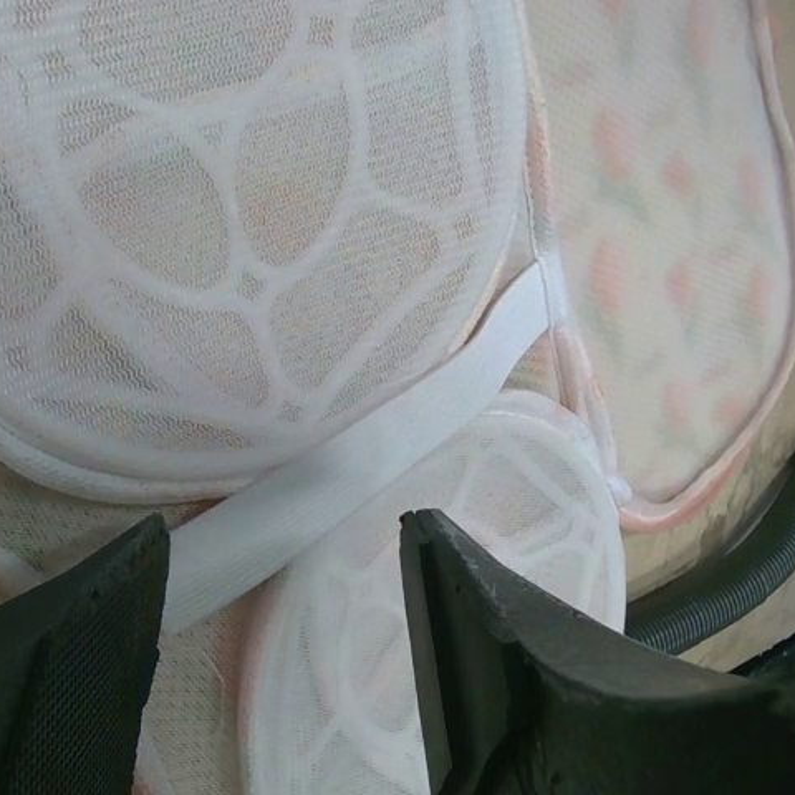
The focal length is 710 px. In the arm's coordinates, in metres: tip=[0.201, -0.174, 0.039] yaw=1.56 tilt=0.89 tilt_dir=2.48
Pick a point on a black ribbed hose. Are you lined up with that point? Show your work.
Black ribbed hose: at (729, 583)
Where the gripper would land if it went straight down: (253, 504)
Offset right in the picture ≈ 0.244 m
Offset up in the picture ≈ -0.082 m
Picture right, in the arm's axes = (cos(yaw), sin(yaw)) = (cos(1.56), sin(1.56)) = (0.011, 1.000)
Picture up, in the arm's axes = (-sin(yaw), cos(yaw)) = (-1.000, 0.011)
Move = offset right × picture right + offset up × picture up = 0.244 × (0.011, 1.000) + (-0.082) × (-1.000, 0.011) = (0.085, 0.243) m
Goal = tip + move = (0.201, -0.174) + (0.085, 0.243) = (0.286, 0.069) m
Distance to move = √(0.085² + 0.243²) = 0.257 m
Lined up (within 0.02 m)? 0.257 ≥ 0.02, so no
